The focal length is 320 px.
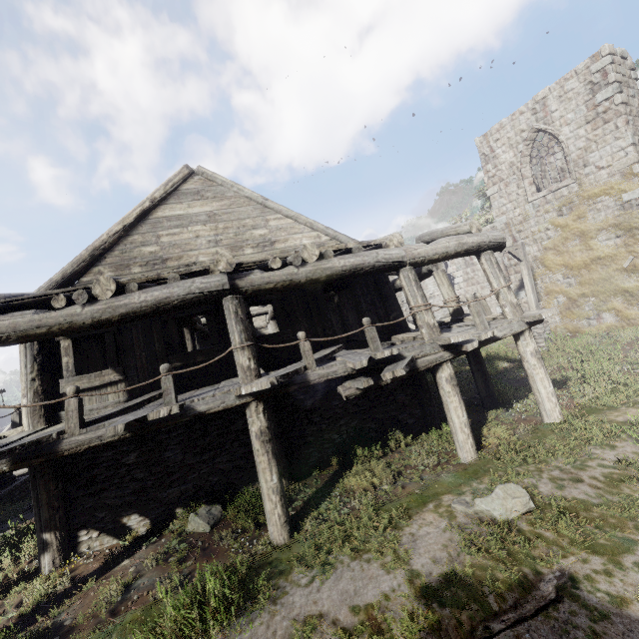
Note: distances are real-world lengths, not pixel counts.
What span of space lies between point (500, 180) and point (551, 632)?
1903cm

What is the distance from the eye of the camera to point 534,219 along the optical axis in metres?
16.0

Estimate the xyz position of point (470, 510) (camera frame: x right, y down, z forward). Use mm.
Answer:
(2358, 2980, 4980)

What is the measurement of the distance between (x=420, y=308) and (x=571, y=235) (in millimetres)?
12369

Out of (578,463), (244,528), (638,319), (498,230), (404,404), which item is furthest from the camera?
(498,230)

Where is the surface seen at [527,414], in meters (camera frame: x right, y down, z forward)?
(5.73, 2.63, 8.80)

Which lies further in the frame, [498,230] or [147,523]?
[498,230]

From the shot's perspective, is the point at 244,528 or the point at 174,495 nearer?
the point at 244,528

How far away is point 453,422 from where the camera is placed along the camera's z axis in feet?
23.4

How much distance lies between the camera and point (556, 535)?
4.20 meters

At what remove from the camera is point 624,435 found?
240 inches

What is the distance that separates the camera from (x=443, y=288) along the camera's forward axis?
34.1 ft

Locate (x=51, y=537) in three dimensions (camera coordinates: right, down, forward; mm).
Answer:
(-5578, 4540, 6648)

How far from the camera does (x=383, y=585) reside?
4098mm

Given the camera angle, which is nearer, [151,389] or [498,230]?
[151,389]

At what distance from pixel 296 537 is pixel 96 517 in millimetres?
4736

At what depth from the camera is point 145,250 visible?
862cm

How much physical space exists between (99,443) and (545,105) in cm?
2069

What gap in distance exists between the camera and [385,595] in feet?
13.0

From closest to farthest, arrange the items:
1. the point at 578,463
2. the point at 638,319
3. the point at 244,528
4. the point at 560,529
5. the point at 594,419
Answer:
1. the point at 560,529
2. the point at 578,463
3. the point at 244,528
4. the point at 594,419
5. the point at 638,319

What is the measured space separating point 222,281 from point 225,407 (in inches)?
96.4

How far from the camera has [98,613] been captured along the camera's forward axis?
5023 millimetres

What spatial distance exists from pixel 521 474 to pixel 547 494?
0.70m
